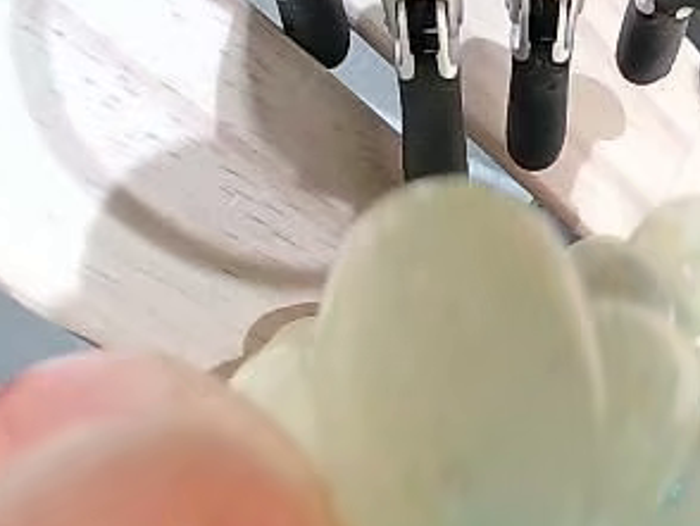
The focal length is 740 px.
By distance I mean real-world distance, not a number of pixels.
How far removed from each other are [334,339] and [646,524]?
48mm

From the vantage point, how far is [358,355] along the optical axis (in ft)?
0.289

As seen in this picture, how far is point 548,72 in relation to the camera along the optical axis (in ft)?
0.511

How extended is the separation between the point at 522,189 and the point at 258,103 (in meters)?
0.075

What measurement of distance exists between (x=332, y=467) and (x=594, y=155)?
0.132 metres

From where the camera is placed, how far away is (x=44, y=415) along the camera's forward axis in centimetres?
9.2

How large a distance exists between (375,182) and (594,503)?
0.282ft

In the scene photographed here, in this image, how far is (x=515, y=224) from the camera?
0.091 metres

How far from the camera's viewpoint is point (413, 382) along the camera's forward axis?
0.286ft

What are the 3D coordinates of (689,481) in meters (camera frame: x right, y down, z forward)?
(0.046, 0.030, 0.096)

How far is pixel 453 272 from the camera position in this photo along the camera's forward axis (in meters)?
0.088

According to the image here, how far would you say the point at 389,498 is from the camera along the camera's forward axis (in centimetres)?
8.8

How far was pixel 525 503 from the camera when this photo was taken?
85 mm

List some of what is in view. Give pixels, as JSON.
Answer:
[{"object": "grapes", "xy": [467, 420]}]

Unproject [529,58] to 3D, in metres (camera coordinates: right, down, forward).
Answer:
(0.038, -0.044, 0.155)
